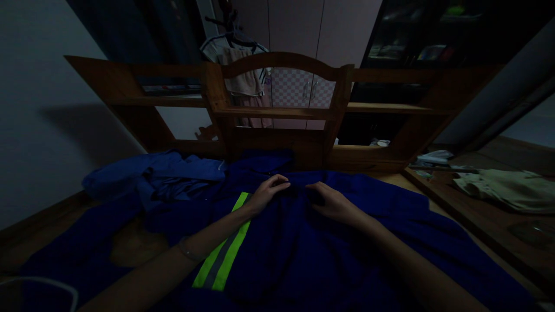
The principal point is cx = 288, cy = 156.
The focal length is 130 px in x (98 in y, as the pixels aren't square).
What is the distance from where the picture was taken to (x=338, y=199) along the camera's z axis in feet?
0.91

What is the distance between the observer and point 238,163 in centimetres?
42.6

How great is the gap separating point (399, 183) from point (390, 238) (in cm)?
29.4

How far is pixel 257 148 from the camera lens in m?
0.57

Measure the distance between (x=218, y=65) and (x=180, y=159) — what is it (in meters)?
0.38

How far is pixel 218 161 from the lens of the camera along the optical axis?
1.450 ft

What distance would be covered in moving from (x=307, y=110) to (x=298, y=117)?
0.231 ft

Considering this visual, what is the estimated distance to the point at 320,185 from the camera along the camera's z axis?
312mm

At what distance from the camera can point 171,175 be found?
359 mm

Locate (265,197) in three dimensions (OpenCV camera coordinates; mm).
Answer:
(-49, 116, 288)

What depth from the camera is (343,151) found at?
1.605 feet

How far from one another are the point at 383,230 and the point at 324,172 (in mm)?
218

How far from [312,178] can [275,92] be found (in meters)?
1.43

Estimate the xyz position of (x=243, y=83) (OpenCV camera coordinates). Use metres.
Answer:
(-0.352, -0.773, 1.071)

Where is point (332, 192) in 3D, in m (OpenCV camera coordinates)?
(0.094, 0.101, 0.287)

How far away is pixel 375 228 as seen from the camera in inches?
9.75

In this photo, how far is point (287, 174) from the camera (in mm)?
407

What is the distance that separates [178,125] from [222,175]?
0.91 m
